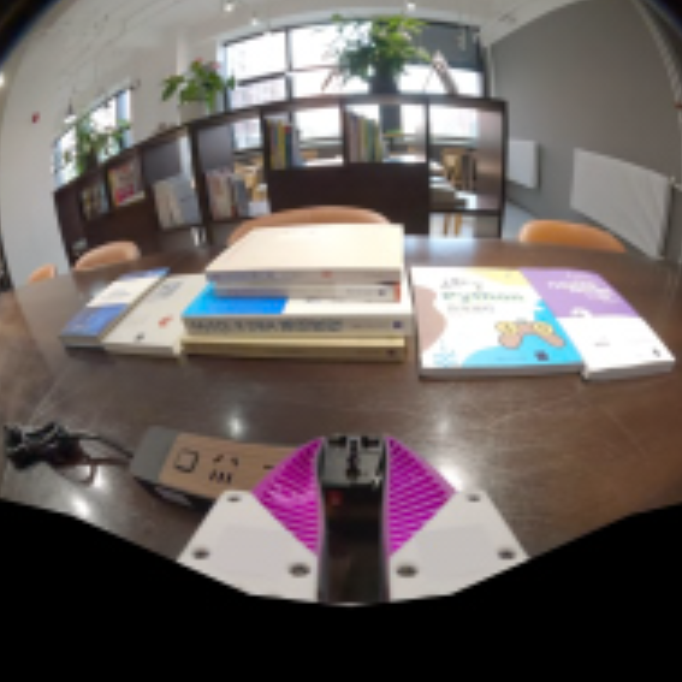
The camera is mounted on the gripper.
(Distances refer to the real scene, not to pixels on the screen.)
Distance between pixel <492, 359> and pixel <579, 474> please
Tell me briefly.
My estimate is 15.7 centimetres.

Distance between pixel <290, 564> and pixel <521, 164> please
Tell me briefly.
My estimate is 518.1 centimetres.

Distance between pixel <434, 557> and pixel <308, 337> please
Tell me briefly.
My estimate is 29.3 centimetres.

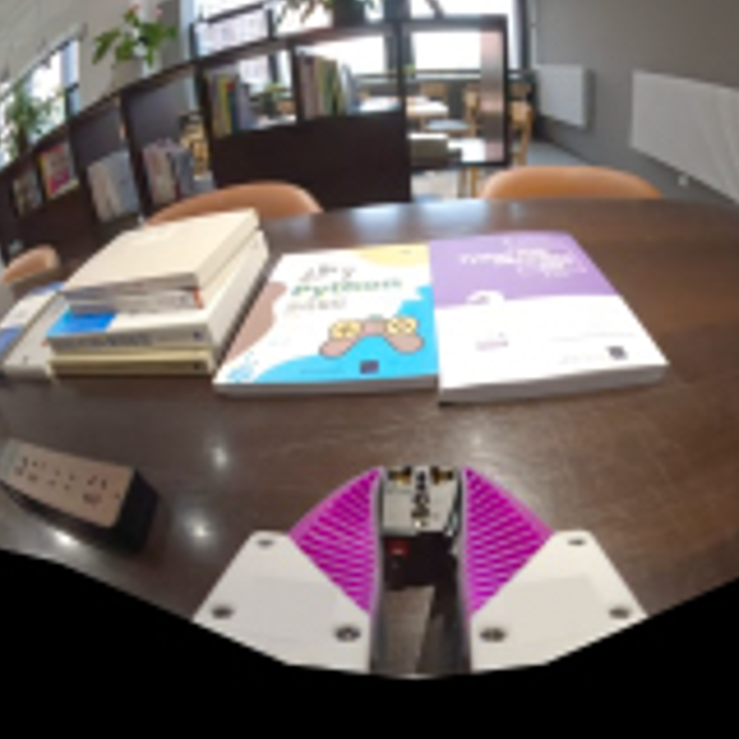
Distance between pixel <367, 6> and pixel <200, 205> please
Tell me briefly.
My estimate is 109.2 centimetres.

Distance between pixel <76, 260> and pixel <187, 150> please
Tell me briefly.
My estimate is 103.0 centimetres.

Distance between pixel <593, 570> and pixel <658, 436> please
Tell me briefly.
My estimate is 22.6 centimetres.

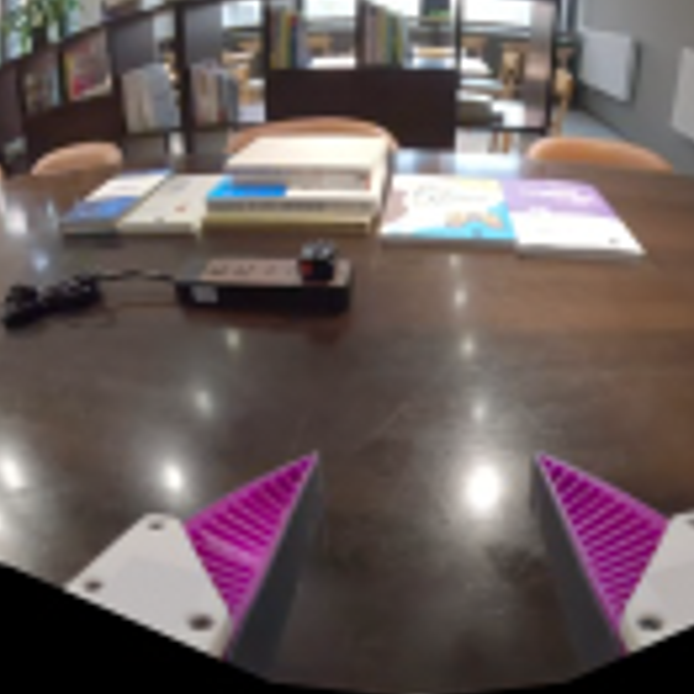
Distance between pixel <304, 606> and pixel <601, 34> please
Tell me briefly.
My estimate is 573.9 centimetres.

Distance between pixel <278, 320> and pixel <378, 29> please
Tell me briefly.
My estimate is 154.1 centimetres.

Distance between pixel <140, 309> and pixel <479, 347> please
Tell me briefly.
My estimate is 41.0 centimetres.

